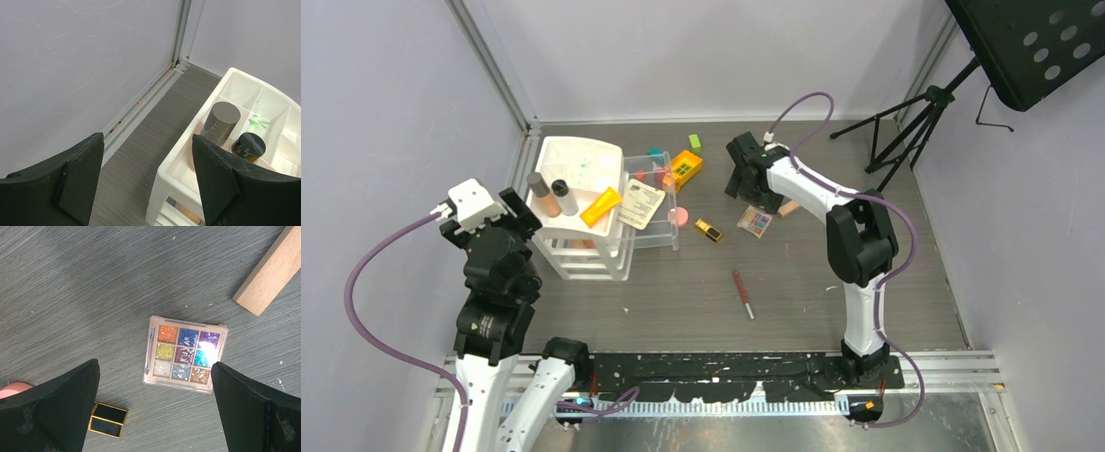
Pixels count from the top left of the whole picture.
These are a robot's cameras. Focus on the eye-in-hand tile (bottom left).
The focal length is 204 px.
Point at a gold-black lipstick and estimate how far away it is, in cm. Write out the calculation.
Location: (108, 419)
Endpoints: (103, 434), (111, 406)
Apparent span = sqrt((111 - 103)^2 + (434 - 406)^2) = 29 px
True span ≈ 3.1 cm
Depth = focal length * true span / apparent span = 204 * 3.1 / 29 = 21.8 cm
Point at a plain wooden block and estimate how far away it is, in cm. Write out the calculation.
Location: (281, 269)
Endpoints: (267, 251), (294, 275)
Apparent span = sqrt((294 - 267)^2 + (275 - 251)^2) = 36 px
True span ≈ 2.7 cm
Depth = focal length * true span / apparent span = 204 * 2.7 / 36 = 15.3 cm
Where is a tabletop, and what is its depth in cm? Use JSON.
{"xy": [79, 282], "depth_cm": 18.7}
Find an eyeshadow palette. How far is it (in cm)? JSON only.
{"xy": [185, 354], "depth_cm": 19.6}
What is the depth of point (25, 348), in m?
0.220
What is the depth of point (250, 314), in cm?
18.3
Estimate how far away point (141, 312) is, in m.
0.192
